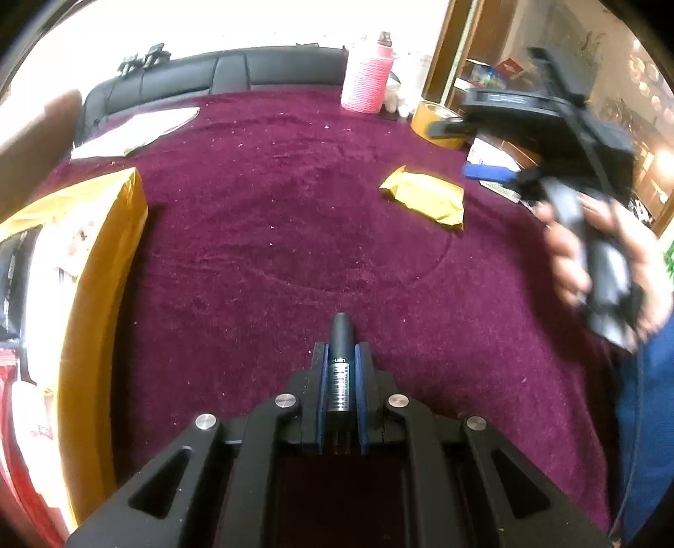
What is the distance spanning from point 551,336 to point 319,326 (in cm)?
19.7

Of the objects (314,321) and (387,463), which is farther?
(314,321)

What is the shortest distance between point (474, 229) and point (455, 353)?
14.6cm

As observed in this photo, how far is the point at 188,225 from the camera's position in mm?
169

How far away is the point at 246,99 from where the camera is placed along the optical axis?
1.253 ft

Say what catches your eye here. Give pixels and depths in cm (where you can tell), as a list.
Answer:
- big yellow box [97,295]
- maroon tabletop [295,236]: 17.9 cm
- black marker [340,337]: 12.2 cm

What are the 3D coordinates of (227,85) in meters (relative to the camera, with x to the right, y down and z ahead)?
(-0.538, -0.975, 0.896)

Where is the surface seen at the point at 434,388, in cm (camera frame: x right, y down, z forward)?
(5.3, 5.6, 12.8)

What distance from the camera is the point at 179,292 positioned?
0.445 ft

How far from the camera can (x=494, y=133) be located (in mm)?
151

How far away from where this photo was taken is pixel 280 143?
27.3 centimetres

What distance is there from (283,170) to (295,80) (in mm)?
1232

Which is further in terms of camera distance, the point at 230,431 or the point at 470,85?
the point at 470,85

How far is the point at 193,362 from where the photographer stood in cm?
11.4

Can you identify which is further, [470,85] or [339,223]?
[470,85]

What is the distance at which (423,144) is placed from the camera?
13.97 inches

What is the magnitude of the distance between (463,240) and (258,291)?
17.9cm

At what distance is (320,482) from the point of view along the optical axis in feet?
0.301
